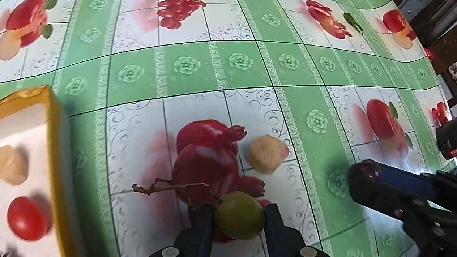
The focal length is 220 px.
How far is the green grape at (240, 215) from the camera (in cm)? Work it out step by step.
True size ≈ 2.5 cm
Opposite edges: (227, 236), (253, 197)
Size in pixels = sqrt((253 - 227)^2 + (236 - 197)^2) = 47 px
Distance = focal length * true size / size in pixels = 220 * 2.5 / 47 = 11.7 cm
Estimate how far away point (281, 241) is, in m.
0.09
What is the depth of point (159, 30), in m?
0.18
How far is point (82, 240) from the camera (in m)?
0.11
